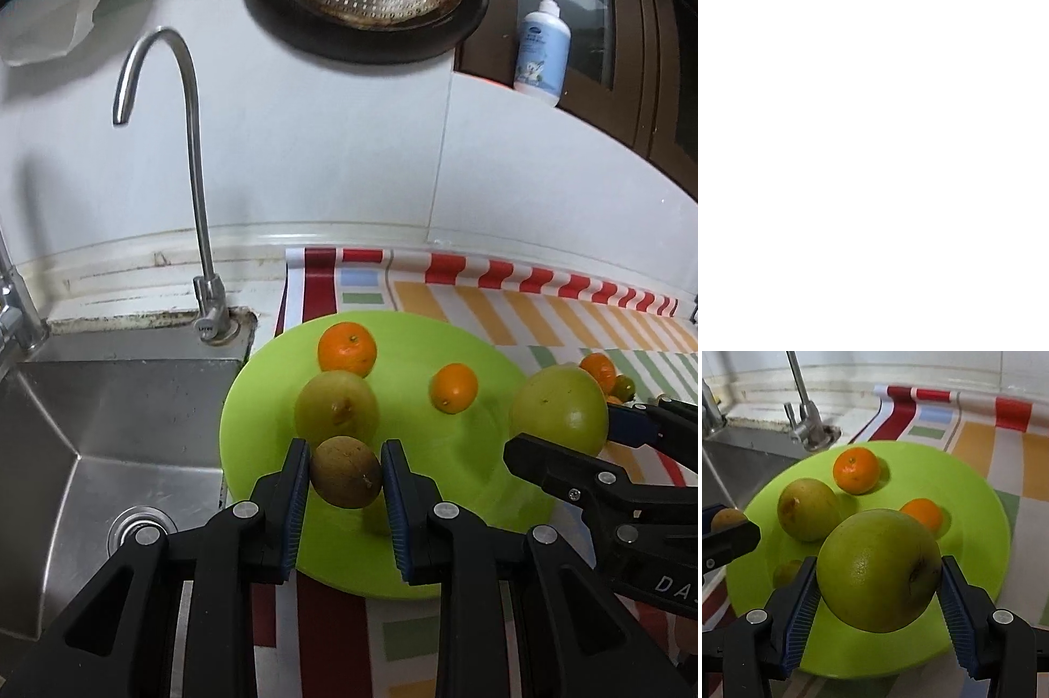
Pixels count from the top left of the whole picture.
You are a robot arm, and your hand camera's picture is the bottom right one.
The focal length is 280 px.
Query: I'm curious how wide the large smooth green apple at pixel (878,570) is.
Result: 1.8 inches
